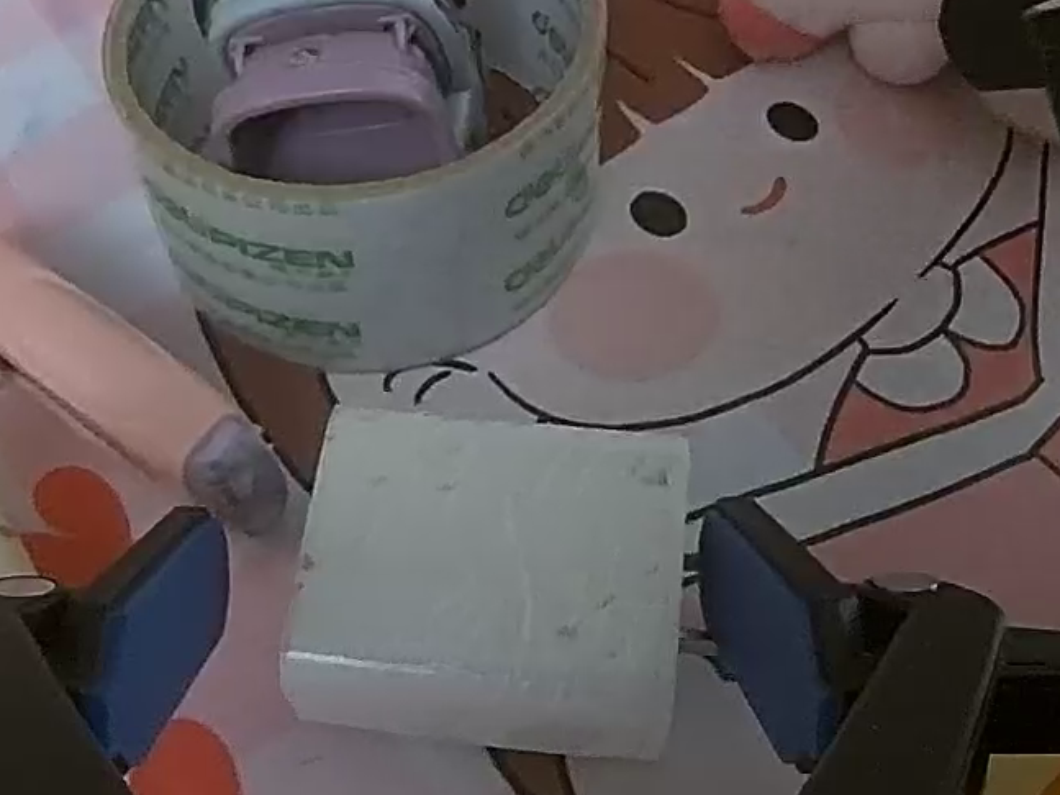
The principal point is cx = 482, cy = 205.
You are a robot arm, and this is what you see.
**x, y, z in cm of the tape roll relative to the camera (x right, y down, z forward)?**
[-1.8, 0.6, 18.3]

